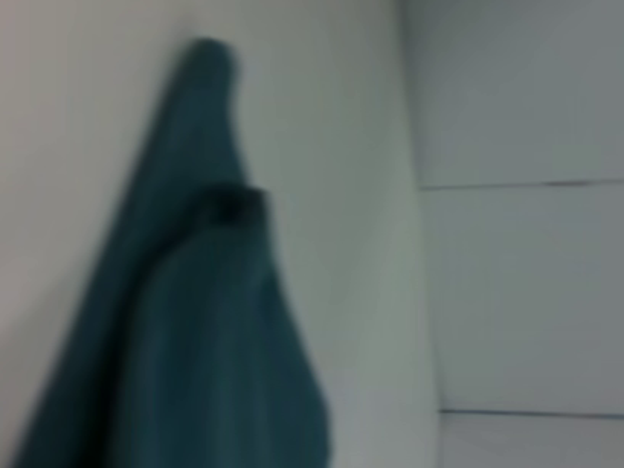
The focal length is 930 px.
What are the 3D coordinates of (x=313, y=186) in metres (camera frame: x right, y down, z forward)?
(0.001, -0.028, 0.558)

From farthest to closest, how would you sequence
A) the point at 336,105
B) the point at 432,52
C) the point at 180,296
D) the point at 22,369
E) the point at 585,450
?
the point at 585,450 > the point at 432,52 > the point at 336,105 > the point at 180,296 > the point at 22,369

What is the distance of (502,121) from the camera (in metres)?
1.02

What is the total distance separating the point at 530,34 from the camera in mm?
958

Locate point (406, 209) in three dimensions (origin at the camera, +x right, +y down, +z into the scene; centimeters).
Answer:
(10.1, -2.6, 99.1)

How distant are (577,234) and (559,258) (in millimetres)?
41

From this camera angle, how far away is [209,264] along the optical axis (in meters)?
0.31

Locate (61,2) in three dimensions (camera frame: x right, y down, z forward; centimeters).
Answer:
(-6.9, -6.4, 26.0)

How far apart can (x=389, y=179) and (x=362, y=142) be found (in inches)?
5.96

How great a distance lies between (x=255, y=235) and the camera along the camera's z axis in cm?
32.6

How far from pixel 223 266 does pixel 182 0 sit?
0.11m

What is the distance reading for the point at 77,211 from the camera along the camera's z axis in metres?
0.26

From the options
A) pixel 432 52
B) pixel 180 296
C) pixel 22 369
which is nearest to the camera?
pixel 22 369

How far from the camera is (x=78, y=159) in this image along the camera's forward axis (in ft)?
0.86

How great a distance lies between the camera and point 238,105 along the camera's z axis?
414 mm

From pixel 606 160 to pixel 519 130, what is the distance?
0.10 meters

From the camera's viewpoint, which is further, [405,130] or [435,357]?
[435,357]

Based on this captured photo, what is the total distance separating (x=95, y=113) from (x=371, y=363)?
0.51 metres

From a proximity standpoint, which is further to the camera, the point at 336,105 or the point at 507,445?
the point at 507,445

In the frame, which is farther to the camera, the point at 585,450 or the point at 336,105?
the point at 585,450

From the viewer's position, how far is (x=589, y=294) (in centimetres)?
113.4

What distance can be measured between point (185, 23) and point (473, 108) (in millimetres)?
699

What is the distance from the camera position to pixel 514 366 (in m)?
1.23
